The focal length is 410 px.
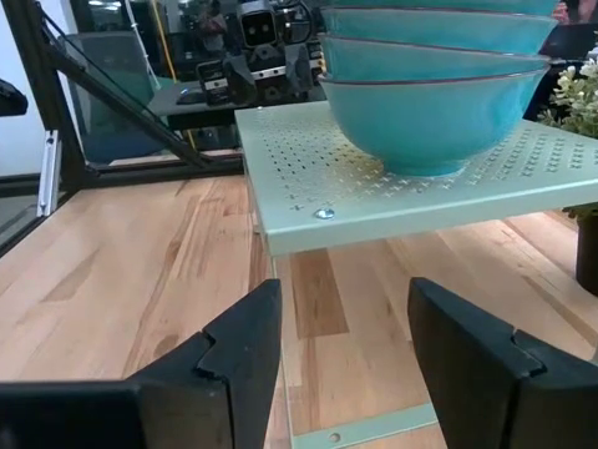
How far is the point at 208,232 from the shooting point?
540 millimetres

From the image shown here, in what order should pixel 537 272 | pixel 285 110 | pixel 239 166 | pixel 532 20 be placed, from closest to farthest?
1. pixel 532 20
2. pixel 537 272
3. pixel 285 110
4. pixel 239 166

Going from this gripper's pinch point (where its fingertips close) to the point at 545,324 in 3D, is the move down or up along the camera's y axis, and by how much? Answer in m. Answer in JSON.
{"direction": "down", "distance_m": 0.065}

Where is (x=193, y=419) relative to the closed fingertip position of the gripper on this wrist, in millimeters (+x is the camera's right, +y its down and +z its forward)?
(-27, 4, -60)

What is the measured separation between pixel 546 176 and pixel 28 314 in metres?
0.453

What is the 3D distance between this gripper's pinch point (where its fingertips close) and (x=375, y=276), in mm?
314

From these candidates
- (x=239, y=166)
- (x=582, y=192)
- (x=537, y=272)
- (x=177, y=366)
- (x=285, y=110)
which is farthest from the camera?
(x=239, y=166)

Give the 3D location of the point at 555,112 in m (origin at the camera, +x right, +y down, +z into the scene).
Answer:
(0.234, -0.102, 0.360)

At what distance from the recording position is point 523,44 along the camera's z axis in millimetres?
171

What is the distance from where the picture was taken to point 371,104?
0.189 metres

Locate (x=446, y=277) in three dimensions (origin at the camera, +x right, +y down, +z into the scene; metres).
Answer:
(0.148, 0.053, 0.402)

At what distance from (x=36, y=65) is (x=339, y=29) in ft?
2.112

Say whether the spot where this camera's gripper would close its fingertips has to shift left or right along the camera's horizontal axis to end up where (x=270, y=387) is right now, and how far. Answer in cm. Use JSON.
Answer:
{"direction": "left", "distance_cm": 2.0}

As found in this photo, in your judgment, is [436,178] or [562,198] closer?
[562,198]

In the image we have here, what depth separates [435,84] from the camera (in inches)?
6.75

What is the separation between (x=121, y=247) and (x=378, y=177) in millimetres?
400

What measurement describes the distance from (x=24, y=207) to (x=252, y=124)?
0.505m

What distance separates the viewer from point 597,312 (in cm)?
33.5

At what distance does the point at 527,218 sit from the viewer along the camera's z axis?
502 mm

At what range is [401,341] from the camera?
0.326 m

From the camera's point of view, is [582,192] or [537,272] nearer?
[582,192]

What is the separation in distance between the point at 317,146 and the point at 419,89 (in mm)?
134

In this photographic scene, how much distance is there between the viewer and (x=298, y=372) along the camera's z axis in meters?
0.305

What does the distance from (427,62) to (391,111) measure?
2.6 centimetres

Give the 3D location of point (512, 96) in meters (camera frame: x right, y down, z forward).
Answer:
(0.098, -0.059, 0.183)

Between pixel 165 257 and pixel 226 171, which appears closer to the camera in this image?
pixel 165 257

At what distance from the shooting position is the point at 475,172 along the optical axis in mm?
225
